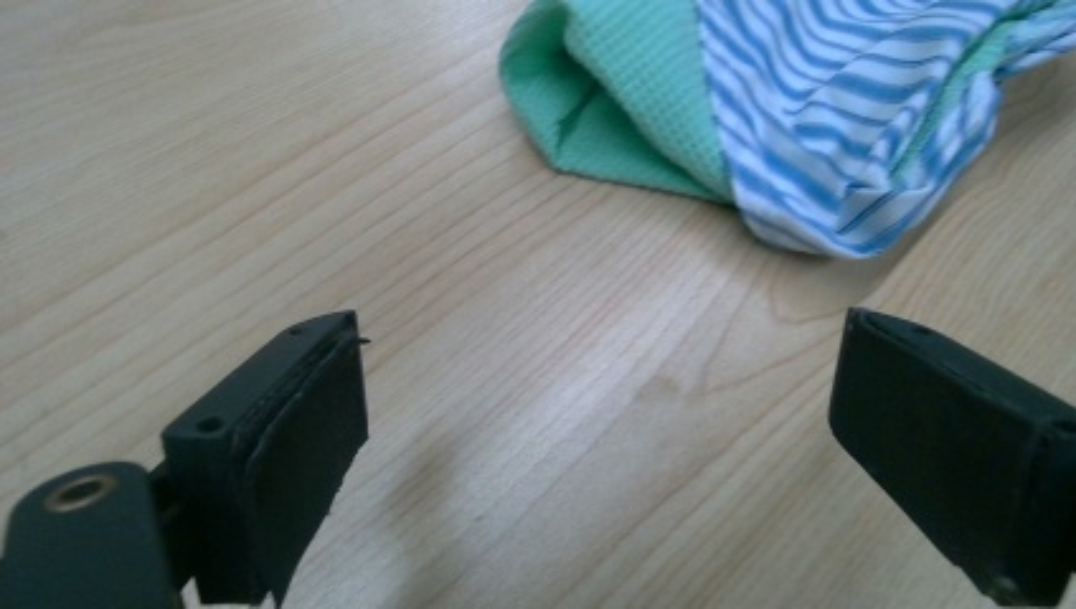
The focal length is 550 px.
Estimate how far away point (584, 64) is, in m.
0.147
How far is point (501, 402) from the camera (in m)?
0.130
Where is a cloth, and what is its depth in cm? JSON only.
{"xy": [798, 107], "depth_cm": 15.8}
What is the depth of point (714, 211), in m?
0.155
